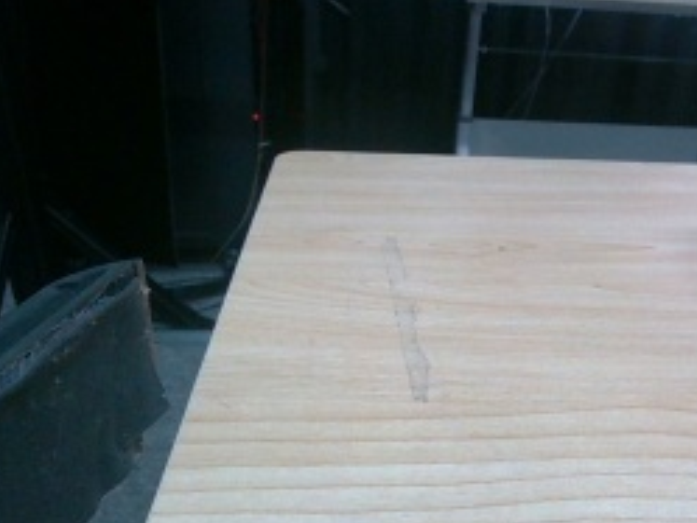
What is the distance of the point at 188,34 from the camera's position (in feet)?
4.05

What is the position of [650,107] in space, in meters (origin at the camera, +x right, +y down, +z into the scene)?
(0.697, -0.355, 1.349)

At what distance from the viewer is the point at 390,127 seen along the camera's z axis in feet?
4.38

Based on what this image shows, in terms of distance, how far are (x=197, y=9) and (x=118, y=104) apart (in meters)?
0.25

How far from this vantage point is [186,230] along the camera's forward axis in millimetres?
1414

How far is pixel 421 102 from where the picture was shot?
1.31 m

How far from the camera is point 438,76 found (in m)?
1.29

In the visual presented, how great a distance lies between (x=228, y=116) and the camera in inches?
51.56

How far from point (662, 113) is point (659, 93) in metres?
0.05

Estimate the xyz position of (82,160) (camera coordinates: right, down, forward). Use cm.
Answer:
(-55.6, -21.2, 132.2)

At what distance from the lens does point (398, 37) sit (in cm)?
125.5

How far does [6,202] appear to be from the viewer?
2.808 feet

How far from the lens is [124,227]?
4.594 feet

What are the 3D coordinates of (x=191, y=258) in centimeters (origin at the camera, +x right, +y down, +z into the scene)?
(-35.9, -0.6, 143.7)

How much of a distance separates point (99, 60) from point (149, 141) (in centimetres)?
17.9
